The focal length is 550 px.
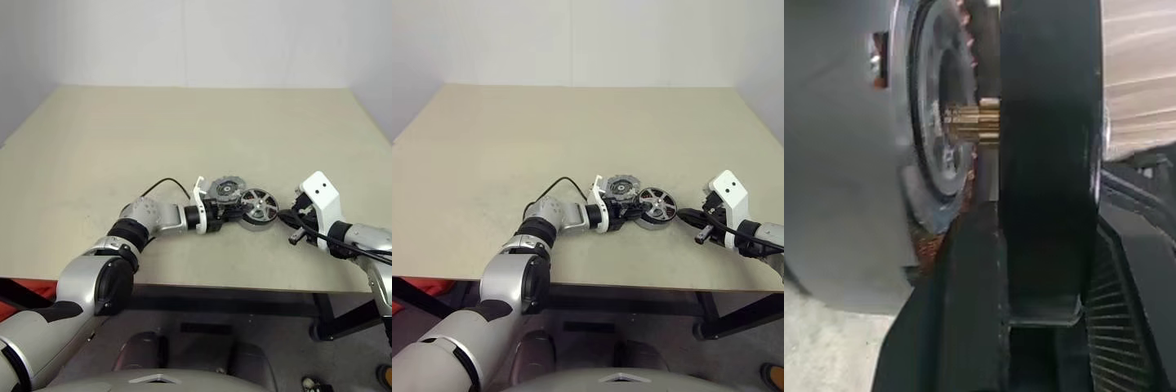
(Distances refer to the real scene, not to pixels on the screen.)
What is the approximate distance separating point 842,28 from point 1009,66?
0.104ft

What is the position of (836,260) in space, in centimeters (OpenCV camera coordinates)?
(-2.9, 1.3, 11.1)

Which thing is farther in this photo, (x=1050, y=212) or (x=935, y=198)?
(x=935, y=198)

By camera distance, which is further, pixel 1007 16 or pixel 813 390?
pixel 813 390

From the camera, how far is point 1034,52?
7.7cm

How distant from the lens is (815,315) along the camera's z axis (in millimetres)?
131

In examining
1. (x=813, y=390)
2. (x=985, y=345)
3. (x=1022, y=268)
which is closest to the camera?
(x=985, y=345)

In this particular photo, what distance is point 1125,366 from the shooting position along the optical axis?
0.223 feet

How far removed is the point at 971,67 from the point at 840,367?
8.4cm

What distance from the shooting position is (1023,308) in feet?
0.290

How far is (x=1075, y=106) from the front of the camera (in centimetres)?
7.5

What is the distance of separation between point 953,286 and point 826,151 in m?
0.041

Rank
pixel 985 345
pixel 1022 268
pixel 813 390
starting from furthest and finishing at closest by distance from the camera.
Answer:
pixel 813 390, pixel 1022 268, pixel 985 345

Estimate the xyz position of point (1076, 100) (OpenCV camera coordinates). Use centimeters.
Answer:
(1.3, -1.3, 7.5)

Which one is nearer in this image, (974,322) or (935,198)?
(974,322)

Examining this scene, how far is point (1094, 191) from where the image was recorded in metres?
0.079

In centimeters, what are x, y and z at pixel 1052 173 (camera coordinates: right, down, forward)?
(1.0, -0.3, 7.8)

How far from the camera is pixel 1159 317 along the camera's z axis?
0.064 metres

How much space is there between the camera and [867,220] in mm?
104

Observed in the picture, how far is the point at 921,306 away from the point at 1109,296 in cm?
2.5

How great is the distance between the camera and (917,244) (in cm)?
10.9

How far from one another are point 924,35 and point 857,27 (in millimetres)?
20

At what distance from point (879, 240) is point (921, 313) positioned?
0.042m
